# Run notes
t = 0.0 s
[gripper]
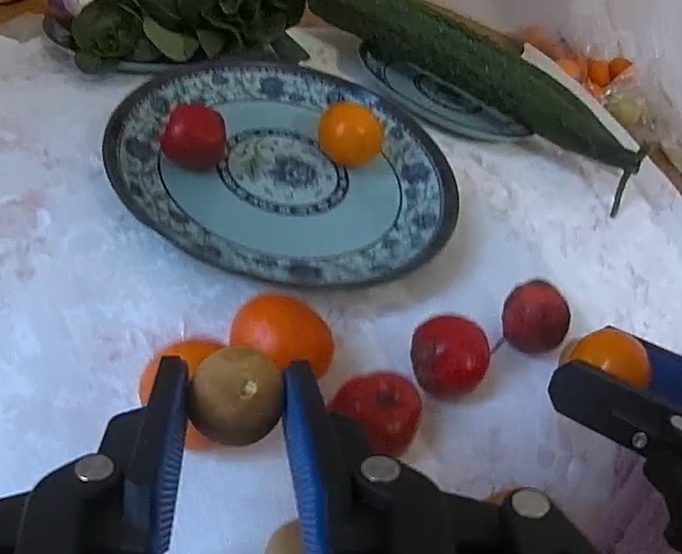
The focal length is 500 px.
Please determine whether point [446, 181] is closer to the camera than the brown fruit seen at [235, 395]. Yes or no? no
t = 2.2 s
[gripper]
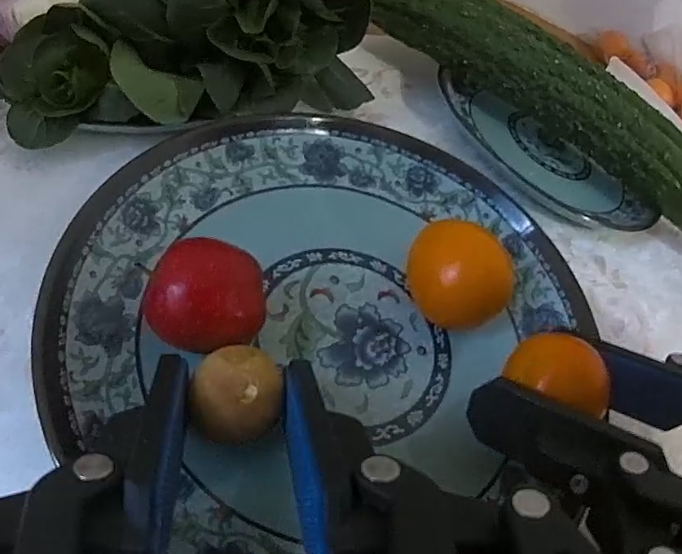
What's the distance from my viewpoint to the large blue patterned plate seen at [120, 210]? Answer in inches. 5.6 inches
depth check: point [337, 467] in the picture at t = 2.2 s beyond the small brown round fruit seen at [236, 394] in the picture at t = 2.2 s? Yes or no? no
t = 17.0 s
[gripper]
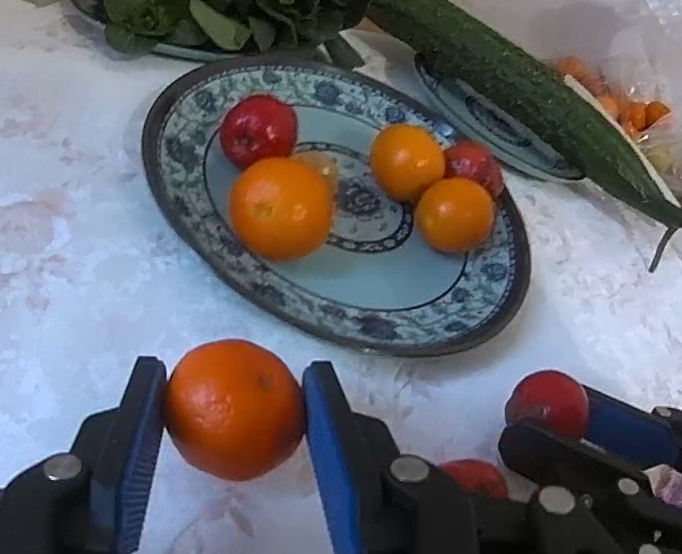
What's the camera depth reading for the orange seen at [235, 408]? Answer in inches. 4.1 inches
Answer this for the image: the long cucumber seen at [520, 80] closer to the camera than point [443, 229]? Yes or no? no
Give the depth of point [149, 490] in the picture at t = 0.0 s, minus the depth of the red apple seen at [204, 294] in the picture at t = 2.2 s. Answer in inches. -1.7 inches
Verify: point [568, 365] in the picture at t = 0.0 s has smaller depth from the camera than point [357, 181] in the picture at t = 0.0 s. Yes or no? yes
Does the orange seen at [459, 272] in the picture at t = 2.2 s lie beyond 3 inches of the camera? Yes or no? yes
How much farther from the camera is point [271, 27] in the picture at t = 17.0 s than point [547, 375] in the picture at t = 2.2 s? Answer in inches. 5.0 inches
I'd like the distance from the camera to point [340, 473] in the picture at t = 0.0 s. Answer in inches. 3.3 inches
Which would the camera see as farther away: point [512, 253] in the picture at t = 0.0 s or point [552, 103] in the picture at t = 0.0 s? point [552, 103] in the picture at t = 0.0 s
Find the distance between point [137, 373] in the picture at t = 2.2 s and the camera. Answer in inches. 4.8 inches
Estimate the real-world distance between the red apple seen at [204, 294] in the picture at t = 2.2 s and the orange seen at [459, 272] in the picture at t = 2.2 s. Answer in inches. 2.8 inches
